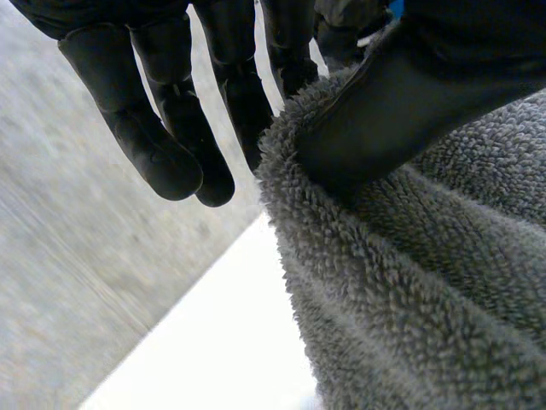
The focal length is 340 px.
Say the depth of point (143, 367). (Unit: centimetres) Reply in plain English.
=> I'd estimate 52.5 cm.
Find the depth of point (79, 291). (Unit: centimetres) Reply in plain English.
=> Roughly 56.3 cm.
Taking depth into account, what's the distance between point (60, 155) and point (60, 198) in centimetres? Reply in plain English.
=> approx 7.5 cm
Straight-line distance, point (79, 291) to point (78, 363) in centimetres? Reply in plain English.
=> The distance is about 11.7 cm.
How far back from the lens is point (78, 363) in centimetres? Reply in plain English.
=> About 55.2 cm from the camera.
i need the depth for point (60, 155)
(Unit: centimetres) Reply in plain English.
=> Maybe 56.7 cm.
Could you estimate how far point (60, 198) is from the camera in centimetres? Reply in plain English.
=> Roughly 56.1 cm.
